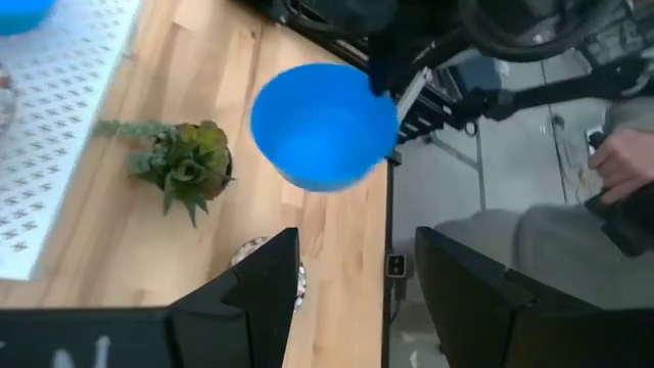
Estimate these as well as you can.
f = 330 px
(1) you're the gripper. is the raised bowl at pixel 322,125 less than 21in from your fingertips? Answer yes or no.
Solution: yes
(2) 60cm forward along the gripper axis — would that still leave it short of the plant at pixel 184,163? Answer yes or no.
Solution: no
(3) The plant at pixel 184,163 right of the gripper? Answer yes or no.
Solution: no
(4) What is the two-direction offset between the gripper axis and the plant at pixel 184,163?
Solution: left by 6.8in; down by 1.7in
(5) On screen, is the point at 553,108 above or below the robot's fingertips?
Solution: above
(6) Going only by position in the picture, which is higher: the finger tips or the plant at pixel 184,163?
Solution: the plant at pixel 184,163
